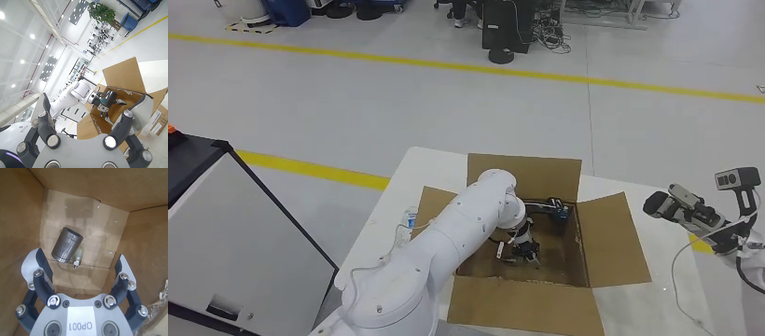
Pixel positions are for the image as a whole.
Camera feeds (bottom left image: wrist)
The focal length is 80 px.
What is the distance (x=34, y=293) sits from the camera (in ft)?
0.262

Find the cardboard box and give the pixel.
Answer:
[11, 223]

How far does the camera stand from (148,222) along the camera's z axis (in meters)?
0.141

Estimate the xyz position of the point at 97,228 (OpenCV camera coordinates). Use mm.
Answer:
(36, -64, 202)

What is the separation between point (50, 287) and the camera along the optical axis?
0.253 feet

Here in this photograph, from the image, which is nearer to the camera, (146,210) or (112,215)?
(146,210)

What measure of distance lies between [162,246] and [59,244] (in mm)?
181

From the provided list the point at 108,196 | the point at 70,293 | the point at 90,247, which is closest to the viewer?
the point at 108,196

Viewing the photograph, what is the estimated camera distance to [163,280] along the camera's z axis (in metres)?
0.104

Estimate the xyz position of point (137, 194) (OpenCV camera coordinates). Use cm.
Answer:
(8.0, -8.6, 10.5)

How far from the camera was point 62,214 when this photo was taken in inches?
7.18

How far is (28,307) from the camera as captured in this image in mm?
65

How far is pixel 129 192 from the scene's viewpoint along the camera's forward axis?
108 millimetres

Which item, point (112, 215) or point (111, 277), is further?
point (111, 277)

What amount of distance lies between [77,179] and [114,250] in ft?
0.622

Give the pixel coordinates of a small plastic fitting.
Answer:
(78, 254)

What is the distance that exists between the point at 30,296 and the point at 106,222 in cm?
20.9

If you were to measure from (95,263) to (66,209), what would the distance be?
0.169 m

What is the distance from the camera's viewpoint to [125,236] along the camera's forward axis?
20.2 cm
